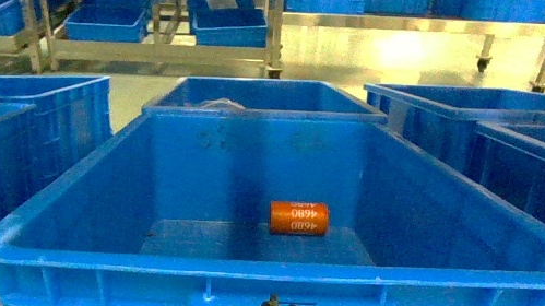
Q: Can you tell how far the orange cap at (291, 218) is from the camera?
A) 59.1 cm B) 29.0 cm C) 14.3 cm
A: A
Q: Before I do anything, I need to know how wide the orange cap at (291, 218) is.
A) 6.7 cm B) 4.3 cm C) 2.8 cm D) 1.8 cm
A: B
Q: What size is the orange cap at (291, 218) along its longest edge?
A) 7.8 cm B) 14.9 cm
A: A
